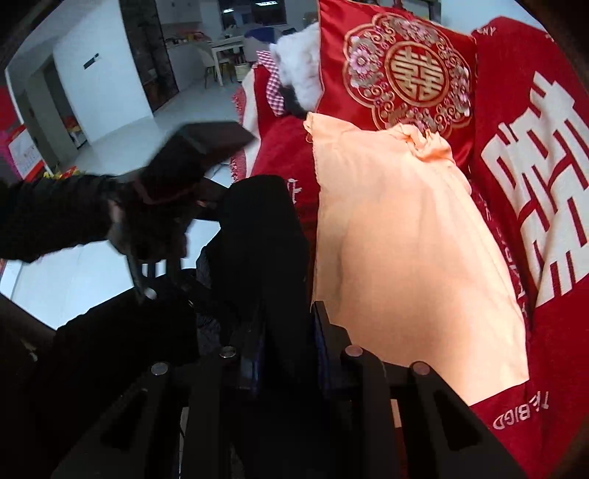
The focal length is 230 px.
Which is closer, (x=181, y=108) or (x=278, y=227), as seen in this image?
(x=278, y=227)

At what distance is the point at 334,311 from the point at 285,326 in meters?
0.141

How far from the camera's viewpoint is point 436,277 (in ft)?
0.806

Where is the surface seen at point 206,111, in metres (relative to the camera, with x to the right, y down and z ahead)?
(-0.798, -1.327, 1.759)

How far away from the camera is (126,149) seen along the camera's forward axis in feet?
4.969

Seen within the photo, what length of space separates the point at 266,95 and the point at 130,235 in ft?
1.921

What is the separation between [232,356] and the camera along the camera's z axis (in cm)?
7.7

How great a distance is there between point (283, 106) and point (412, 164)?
0.391 metres

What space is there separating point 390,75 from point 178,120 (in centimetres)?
203.3

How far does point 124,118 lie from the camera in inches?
70.87

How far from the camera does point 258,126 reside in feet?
1.885

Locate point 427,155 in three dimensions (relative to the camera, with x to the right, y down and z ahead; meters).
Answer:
(0.273, -0.188, 0.361)

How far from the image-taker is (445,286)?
9.36 inches

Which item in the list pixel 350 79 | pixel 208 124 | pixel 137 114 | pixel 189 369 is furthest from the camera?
pixel 137 114

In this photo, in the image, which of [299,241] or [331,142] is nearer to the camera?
[299,241]

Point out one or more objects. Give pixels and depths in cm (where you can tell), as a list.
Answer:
- red blanket [515,412]
- pants [257,239]: 13.4 cm
- peach cloth [405,239]: 27.6 cm

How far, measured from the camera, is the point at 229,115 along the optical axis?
165.4cm

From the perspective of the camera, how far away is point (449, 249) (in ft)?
0.871
